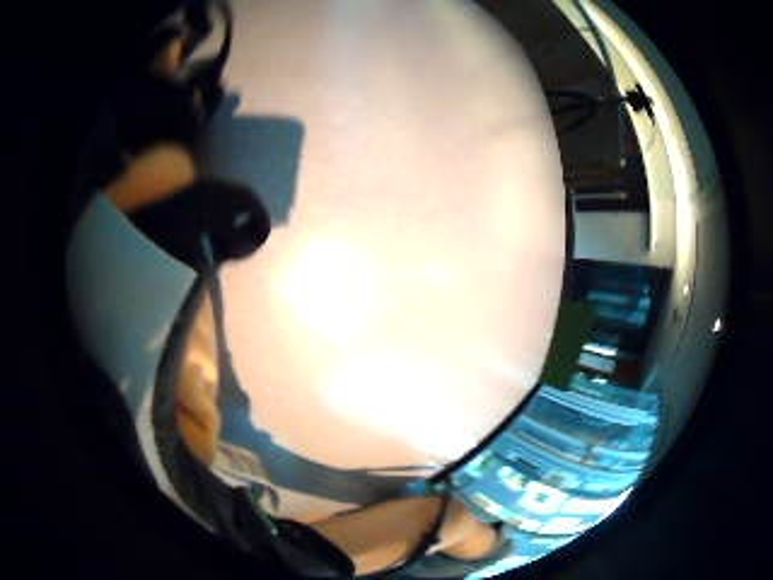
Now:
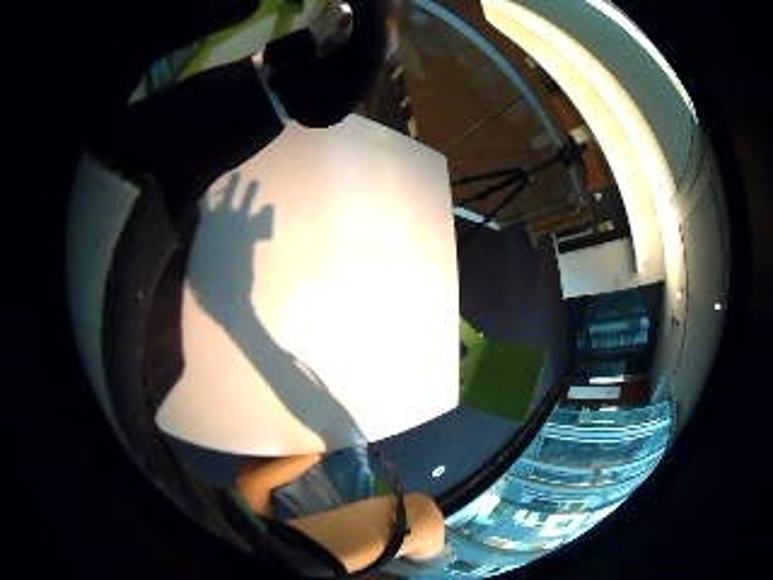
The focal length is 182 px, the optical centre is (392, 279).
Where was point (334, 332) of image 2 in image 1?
[477, 227]
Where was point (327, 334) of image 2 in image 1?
[459, 232]
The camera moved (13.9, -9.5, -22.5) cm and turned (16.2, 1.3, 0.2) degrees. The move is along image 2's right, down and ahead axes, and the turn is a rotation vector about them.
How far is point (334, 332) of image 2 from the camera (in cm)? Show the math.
Same point in image 1: (477, 227)
Lens distortion: small
Without the rotation = (477, 227) rotated by (-16.2, -1.3, -0.2) degrees = (469, 280)
Disparity in x = 469 - 334 = 135 px
Pixels from centre = 469 - 392 = 77 px
Depth = (focal length × move right - pixels from centre × move ahead) / disparity = (182 × 13.9 - 77 × (-22.5)) / 135 = (2529.8 - (-1732.5)) / 135 = 4262.3 / 135 = 31.6 cm
